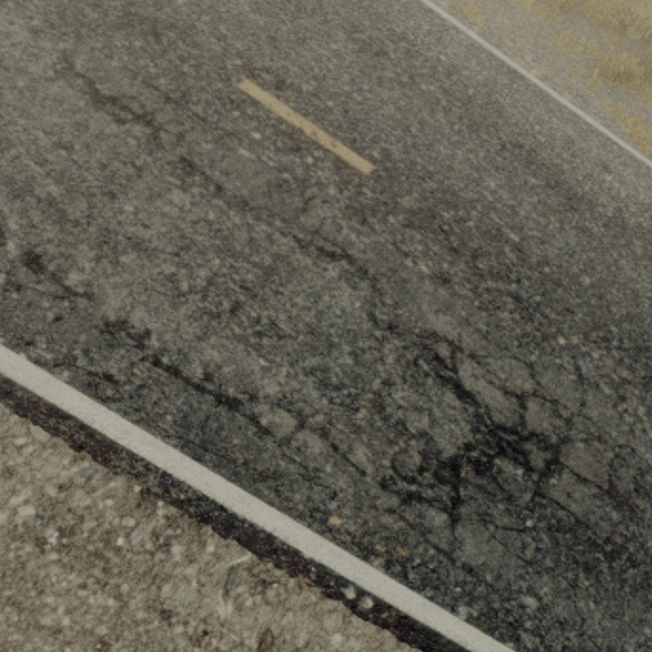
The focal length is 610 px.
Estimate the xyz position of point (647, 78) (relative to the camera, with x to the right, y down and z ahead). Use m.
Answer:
(5.67, -4.36, 9.94)

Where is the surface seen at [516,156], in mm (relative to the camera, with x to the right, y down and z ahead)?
(2469, -2176, 7528)

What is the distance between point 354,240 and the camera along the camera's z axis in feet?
20.3

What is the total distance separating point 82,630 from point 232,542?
1072 mm

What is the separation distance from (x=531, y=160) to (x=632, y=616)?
17.7ft

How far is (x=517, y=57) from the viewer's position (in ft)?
29.5

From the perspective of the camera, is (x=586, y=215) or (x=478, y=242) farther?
(x=586, y=215)

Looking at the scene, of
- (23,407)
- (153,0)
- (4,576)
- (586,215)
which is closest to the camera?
(4,576)

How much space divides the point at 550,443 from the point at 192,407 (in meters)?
3.32

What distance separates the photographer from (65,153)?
5.81 metres

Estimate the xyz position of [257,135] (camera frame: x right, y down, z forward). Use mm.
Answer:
(-640, -1946, 6465)

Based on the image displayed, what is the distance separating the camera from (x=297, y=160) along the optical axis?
21.2ft

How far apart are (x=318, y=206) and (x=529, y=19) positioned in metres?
6.14

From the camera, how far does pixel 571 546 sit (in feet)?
17.3

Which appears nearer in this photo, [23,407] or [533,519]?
[23,407]

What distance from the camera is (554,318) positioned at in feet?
21.0

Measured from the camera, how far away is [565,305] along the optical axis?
6.54 m

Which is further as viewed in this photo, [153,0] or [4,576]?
[153,0]

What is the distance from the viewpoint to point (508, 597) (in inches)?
195

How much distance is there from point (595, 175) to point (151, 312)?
6.04m

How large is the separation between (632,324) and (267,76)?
501 cm

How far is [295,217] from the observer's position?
20.1 ft

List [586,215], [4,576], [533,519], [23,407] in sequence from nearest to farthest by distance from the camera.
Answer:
1. [4,576]
2. [23,407]
3. [533,519]
4. [586,215]
